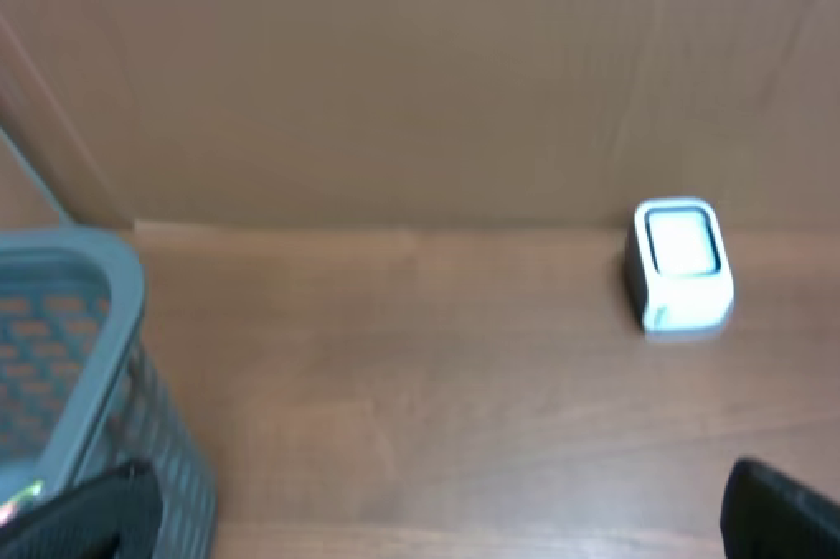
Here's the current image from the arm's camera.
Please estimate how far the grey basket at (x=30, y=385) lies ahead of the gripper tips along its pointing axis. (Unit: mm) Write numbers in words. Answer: Two hundred sixty-three millimetres
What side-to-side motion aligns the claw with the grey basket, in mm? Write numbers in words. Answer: Left three hundred six millimetres
